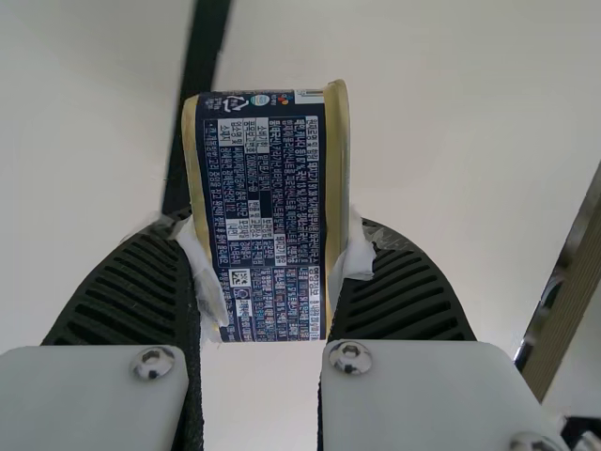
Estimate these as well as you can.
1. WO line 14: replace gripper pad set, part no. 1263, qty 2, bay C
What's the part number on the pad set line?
1263
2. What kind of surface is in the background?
A plain, smooth, whitish surface.
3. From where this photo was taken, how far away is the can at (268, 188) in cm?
10.2
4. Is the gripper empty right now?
No, it's holding something.
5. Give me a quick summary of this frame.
A two-fingered gripper with black ribbed pads is holding a dark blue item with gold edges and dense pale printing.
